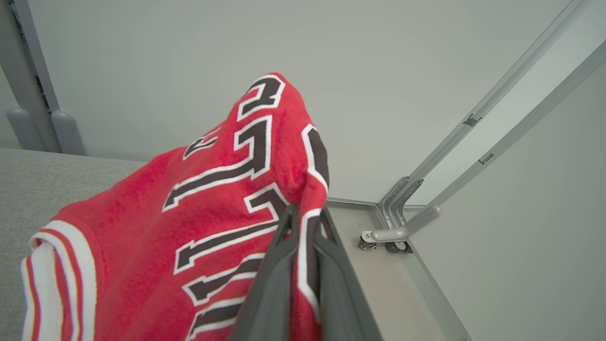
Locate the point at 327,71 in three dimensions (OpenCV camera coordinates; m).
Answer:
(0.057, -0.222, 0.522)

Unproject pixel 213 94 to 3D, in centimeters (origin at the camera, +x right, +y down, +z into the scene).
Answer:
(-19.5, -16.6, 50.7)

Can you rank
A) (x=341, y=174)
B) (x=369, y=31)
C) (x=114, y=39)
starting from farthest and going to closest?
(x=341, y=174) → (x=369, y=31) → (x=114, y=39)

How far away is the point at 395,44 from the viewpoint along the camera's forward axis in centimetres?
50.3

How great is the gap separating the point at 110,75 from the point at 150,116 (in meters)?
0.10

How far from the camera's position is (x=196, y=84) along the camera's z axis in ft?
1.58

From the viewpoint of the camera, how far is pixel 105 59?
411 millimetres

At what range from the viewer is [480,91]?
63.6 centimetres

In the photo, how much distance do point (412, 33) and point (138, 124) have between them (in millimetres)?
637

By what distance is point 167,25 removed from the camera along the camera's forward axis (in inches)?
15.60

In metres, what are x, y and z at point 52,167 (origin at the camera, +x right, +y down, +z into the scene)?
(-0.294, -0.003, 0.260)

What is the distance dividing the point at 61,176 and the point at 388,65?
60.8 cm

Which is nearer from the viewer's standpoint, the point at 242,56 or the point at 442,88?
the point at 242,56

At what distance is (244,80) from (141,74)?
196mm

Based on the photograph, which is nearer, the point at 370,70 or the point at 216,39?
the point at 216,39

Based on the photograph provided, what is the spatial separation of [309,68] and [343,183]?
0.45 metres

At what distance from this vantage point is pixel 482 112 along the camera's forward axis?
0.66 meters

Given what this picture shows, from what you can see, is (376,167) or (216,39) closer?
(216,39)

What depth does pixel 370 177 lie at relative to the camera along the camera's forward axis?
85.1cm

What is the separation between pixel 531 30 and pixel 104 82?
93.5cm

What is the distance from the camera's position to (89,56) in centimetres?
40.1

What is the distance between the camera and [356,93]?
57.6 centimetres

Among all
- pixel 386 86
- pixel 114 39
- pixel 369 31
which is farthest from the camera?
pixel 386 86
